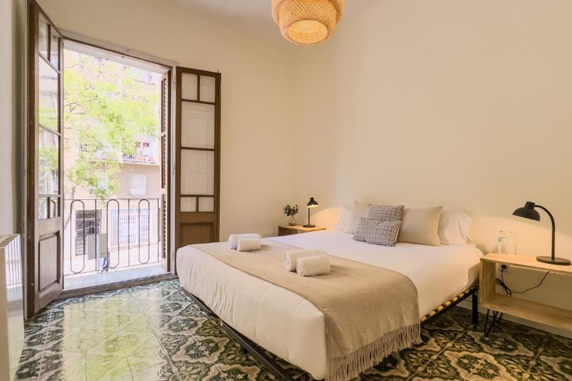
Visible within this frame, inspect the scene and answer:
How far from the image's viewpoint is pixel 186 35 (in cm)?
409

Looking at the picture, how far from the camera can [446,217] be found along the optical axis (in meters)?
2.97

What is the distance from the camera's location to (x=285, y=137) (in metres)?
5.13

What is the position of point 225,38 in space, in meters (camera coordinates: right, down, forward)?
(-0.90, -2.31, 4.45)

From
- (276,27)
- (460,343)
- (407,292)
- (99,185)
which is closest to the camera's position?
(407,292)

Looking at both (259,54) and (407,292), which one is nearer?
(407,292)

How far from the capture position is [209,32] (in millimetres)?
4284

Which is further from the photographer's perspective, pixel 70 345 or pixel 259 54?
pixel 259 54

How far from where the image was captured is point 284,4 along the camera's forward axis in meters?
2.19

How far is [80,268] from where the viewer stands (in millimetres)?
5037

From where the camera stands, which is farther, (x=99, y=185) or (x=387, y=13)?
(x=99, y=185)

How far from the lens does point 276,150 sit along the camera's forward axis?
5023 mm

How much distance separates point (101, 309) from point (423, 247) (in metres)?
3.20

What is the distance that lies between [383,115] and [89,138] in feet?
23.2

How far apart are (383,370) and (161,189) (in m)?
3.73

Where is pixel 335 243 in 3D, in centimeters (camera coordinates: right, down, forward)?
(51, 55, 292)

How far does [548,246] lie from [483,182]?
2.50ft

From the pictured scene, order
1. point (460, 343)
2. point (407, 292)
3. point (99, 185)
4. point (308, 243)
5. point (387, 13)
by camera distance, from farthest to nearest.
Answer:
point (99, 185), point (387, 13), point (308, 243), point (460, 343), point (407, 292)

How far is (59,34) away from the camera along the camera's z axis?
10.4ft

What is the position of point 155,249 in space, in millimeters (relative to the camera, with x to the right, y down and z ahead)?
(-2901, 1330, 6544)

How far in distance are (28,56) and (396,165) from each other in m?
3.92

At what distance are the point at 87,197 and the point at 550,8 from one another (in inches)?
377

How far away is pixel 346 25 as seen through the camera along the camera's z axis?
4.25 meters
